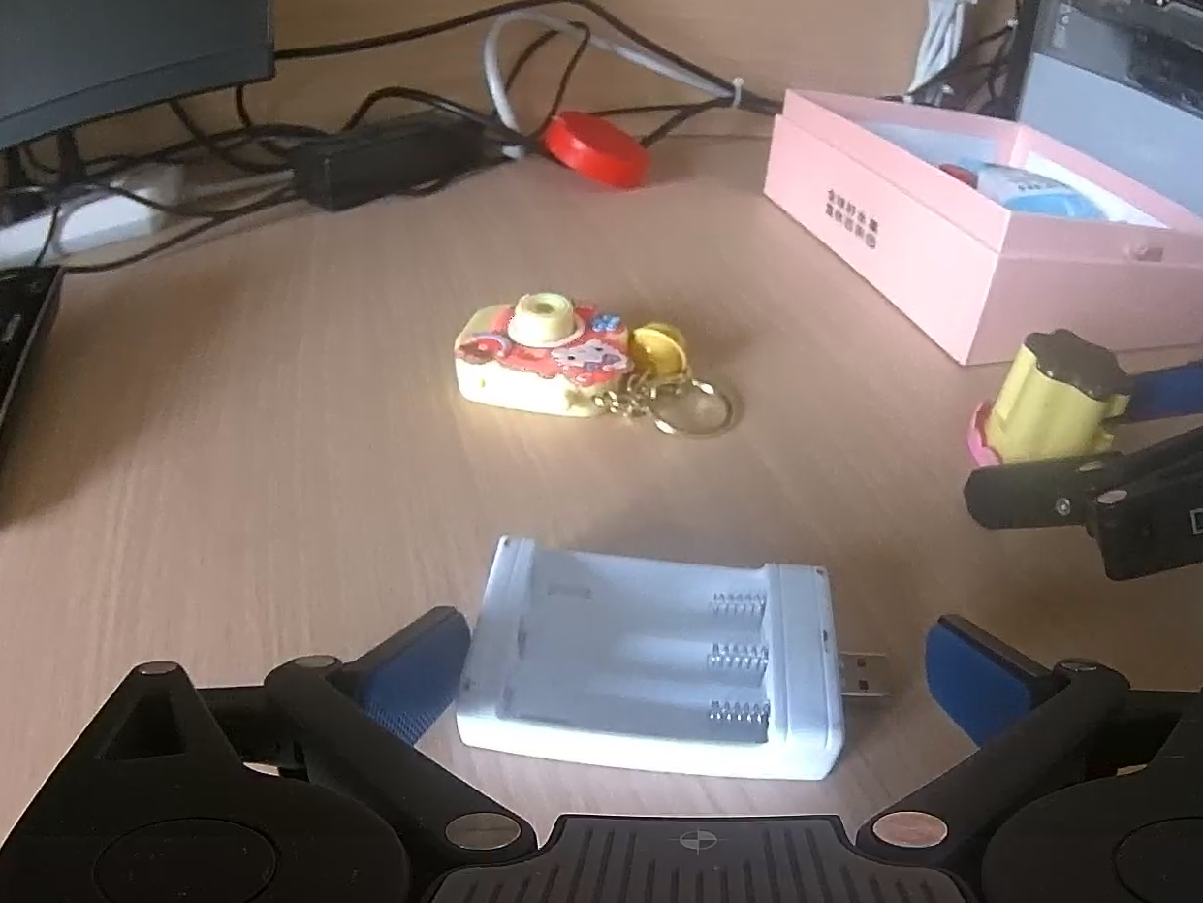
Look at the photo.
The depth of the pink box is 249 millimeters.
Of the black adapter and the white battery charger, the one with the larger depth is the black adapter.
The distance from the camera to the red round lid is 368 millimeters.
The true length of the white battery charger, not its pixel size, is 70 millimeters.
